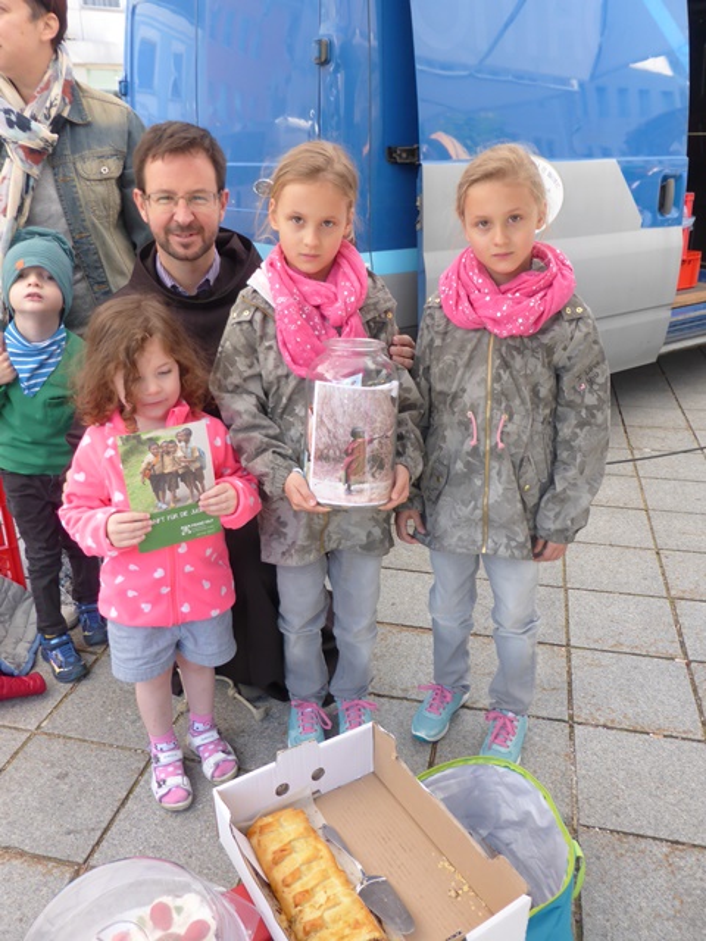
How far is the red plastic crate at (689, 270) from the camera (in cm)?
619.1
